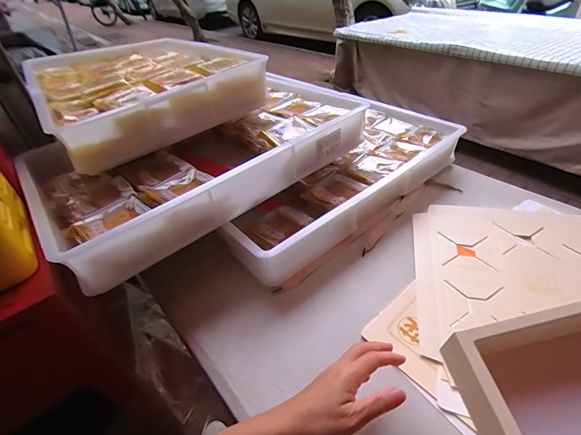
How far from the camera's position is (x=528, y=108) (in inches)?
76.05

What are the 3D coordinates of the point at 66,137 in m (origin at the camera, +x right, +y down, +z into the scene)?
(-0.345, -0.123, 0.494)

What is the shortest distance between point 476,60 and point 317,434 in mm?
2454

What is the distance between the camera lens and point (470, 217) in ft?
2.137

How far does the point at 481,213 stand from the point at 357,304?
351mm

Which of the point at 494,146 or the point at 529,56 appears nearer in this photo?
the point at 529,56

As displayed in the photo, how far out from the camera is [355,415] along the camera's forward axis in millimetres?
294

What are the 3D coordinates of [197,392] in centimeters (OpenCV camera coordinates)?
(-20.3, 38.3, 70.0)

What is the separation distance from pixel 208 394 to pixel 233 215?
1.400 ft

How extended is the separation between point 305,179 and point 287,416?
0.458 meters

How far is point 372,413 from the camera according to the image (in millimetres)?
296

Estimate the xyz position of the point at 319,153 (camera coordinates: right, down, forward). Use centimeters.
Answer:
(5.7, -12.7, 63.5)

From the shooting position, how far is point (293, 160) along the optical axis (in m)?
0.588

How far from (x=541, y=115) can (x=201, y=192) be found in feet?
7.309

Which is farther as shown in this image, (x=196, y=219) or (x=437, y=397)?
(x=196, y=219)

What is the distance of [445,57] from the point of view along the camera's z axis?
2.241 metres

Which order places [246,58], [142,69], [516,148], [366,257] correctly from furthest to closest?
[516,148]
[142,69]
[246,58]
[366,257]

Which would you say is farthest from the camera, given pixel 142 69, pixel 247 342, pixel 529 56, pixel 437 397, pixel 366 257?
pixel 529 56

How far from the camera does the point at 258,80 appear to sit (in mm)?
648

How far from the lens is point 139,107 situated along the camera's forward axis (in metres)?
0.529

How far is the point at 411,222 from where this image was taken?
25.90 inches

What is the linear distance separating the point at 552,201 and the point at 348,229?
0.445m

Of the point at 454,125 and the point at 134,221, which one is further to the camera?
the point at 454,125
